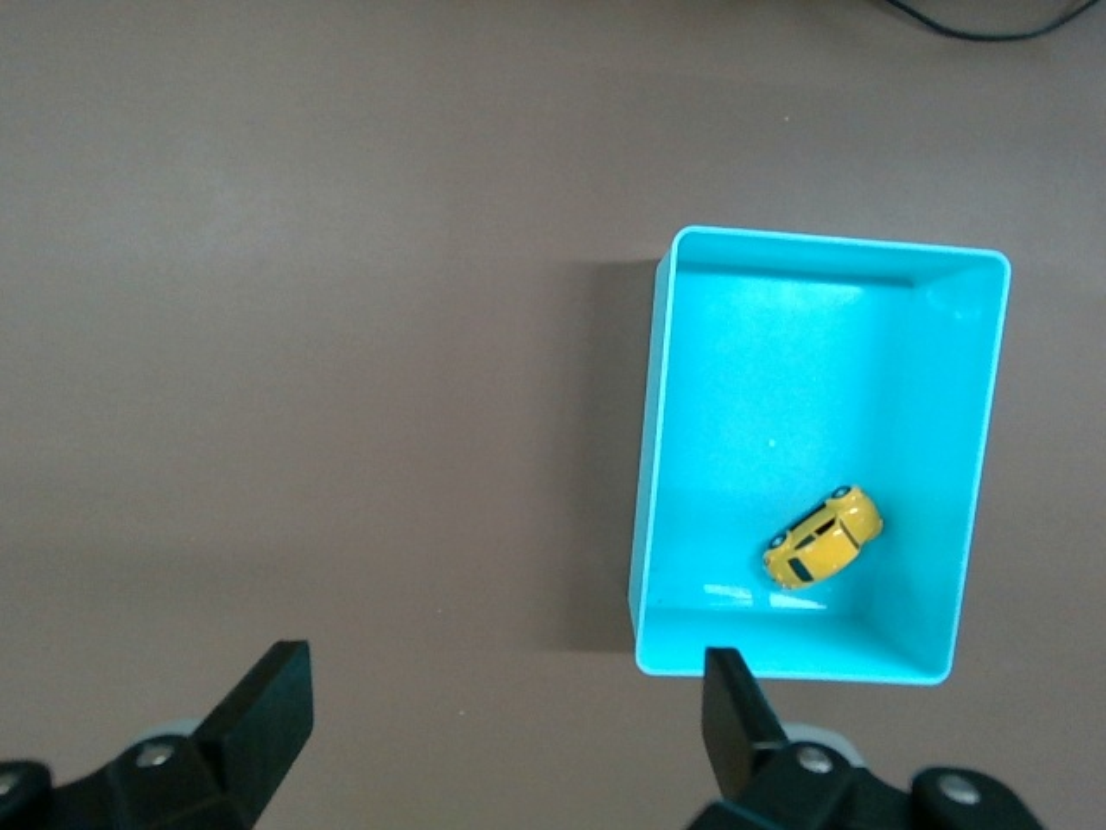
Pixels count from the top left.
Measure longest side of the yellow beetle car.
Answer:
around 4.1 inches
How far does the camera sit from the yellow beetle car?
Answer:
around 21.5 inches
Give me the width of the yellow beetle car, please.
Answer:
around 2.1 inches
